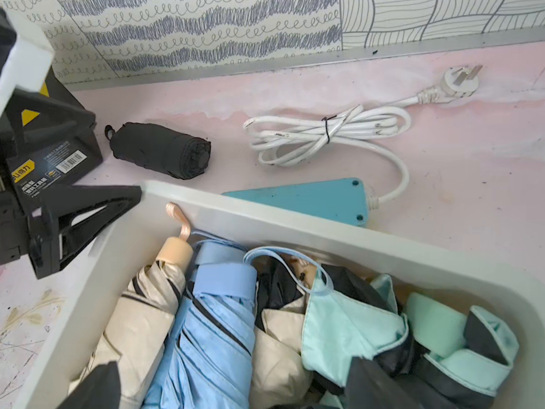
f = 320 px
For this image, determine the depth of pixel x=42, y=44.
Somewhere near 0.157 meters.
Which has more distance from the camera: pixel x=314, y=72 or pixel x=454, y=341?
Pixel x=314, y=72 is farther.
What distance is pixel x=405, y=115 from the camera at?
Roughly 0.366 meters.
Along the viewing direction, how far away is pixel x=205, y=3?
About 0.434 meters from the camera.
How far back from the lens is pixel x=160, y=239?
It's 0.294 meters away.
